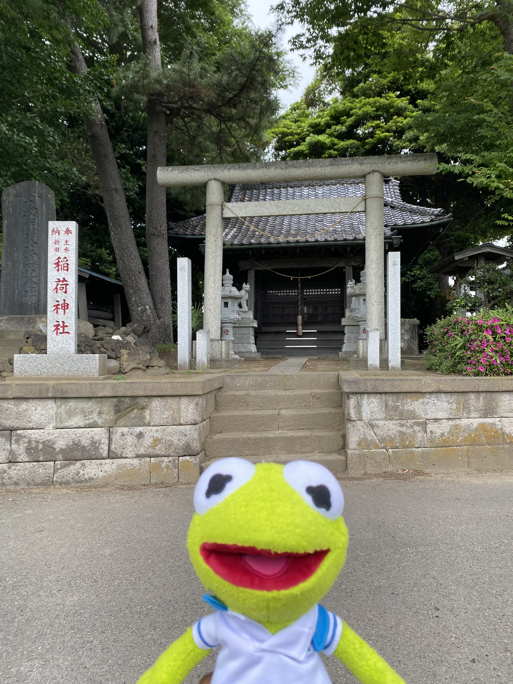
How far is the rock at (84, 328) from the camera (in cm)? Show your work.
Endpoints: (77, 319), (91, 338)
Physical size ≈ 39.8 cm
Size in pixels = sqrt((91 - 77)^2 + (338 - 319)^2) = 24 px
Focal length ≈ 450 px
Distance from the camera = focal length * physical size / size in pixels = 450 * 39.8 / 24 = 746.2 cm
